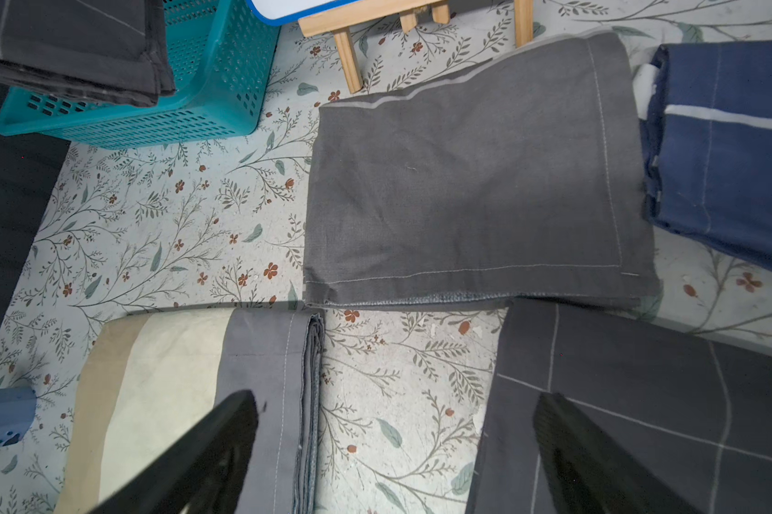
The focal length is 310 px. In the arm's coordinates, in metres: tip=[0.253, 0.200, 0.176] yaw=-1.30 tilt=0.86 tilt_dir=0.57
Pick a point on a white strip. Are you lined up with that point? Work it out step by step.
White strip: at (714, 116)
Going straight down, the gripper lands at: (469, 375)
Gap right in the image ≈ 0.187 m
Gap up in the image ≈ 0.166 m
Image right, in the arm's axes = (cos(yaw), sin(yaw)) = (cos(-1.30), sin(-1.30)) = (0.267, -0.964)
Image up, in the arm's axes = (-sin(yaw), cos(yaw)) = (0.964, 0.267)
Move = gap right × image right + gap up × image up = 0.187 × (0.267, -0.964) + 0.166 × (0.964, 0.267) = (0.210, -0.136) m
New position = tip + move = (0.253, 0.200) + (0.210, -0.136) = (0.463, 0.064) m
Distance to move = √(0.210² + (-0.136)²) = 0.250 m
Lined up (within 0.02 m)? 0.250 ≥ 0.02, so no
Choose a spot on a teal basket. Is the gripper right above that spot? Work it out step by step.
Teal basket: at (219, 43)
Going straight down, the gripper lands at: (469, 375)
Gap right in the image ≈ -0.209 m
Gap up in the image ≈ 0.281 m
Image right, in the arm's axes = (cos(yaw), sin(yaw)) = (cos(-1.30), sin(-1.30)) = (0.267, -0.964)
Image up, in the arm's axes = (-sin(yaw), cos(yaw)) = (0.964, 0.267)
Move = gap right × image right + gap up × image up = -0.209 × (0.267, -0.964) + 0.281 × (0.964, 0.267) = (0.215, 0.277) m
New position = tip + move = (0.253, 0.200) + (0.215, 0.277) = (0.468, 0.477) m
Distance to move = √(0.215² + 0.277²) = 0.351 m
Lined up (within 0.02 m)? 0.351 ≥ 0.02, so no
